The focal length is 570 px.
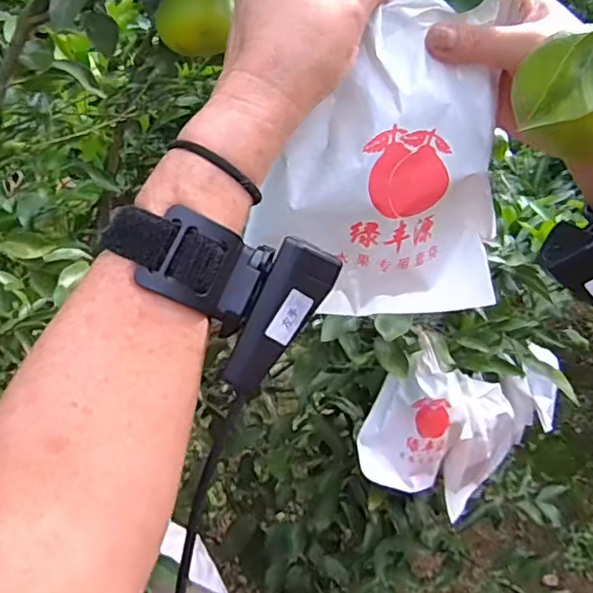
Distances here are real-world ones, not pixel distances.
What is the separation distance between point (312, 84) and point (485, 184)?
0.12 meters

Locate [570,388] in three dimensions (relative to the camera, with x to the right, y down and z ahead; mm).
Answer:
(1015, 305, 2170)

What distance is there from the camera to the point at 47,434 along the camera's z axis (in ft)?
0.70

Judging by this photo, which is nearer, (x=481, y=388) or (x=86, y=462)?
(x=86, y=462)

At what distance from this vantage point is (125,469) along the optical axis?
225mm

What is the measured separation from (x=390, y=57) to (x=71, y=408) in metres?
0.21

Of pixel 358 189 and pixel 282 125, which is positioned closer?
pixel 282 125

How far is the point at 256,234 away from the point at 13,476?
157mm

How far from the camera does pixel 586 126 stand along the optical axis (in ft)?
0.72

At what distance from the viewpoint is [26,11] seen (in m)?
0.52

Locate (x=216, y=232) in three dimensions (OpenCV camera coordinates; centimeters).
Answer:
(-3.2, -2.9, 23.1)

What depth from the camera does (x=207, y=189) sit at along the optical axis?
23.2 cm

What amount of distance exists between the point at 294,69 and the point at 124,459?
168 millimetres

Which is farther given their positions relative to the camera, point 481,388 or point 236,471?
point 236,471

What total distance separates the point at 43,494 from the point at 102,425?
0.087 ft

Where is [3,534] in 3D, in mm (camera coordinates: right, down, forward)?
(-95, 73, 208)

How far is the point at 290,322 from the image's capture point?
0.26 m

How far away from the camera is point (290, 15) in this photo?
230 mm

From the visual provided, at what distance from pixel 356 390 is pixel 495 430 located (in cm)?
17.7

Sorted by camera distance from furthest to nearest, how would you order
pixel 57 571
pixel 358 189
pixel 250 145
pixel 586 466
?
pixel 586 466 > pixel 358 189 > pixel 250 145 > pixel 57 571

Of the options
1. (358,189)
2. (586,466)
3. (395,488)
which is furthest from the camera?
(586,466)

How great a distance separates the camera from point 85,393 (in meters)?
0.22

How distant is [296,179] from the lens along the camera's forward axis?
29.4 centimetres
